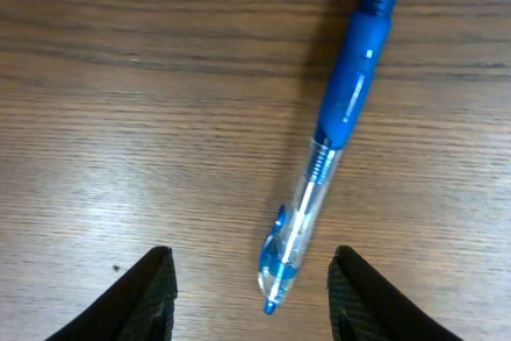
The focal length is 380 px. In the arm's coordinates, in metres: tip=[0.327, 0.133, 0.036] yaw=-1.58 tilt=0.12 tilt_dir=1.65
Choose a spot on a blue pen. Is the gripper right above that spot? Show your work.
Blue pen: at (287, 241)
Where the gripper would land: (272, 167)
Gap right in the picture ≈ 0.007 m
Gap up in the picture ≈ -0.028 m
Picture right, in the arm's axes = (cos(yaw), sin(yaw)) = (cos(-1.58), sin(-1.58)) = (-0.009, -1.000)
Picture up, in the arm's axes = (-sin(yaw), cos(yaw)) = (1.000, -0.009)
Move = gap right × picture right + gap up × picture up = 0.007 × (-0.009, -1.000) + (-0.028) × (1.000, -0.009) = (-0.028, -0.007) m
Target = tip + move = (0.327, 0.133) + (-0.028, -0.007) = (0.299, 0.126) m
Distance to move = √((-0.028)² + (-0.007)²) = 0.029 m
Lined up (within 0.02 m)? 0.029 ≥ 0.02, so no
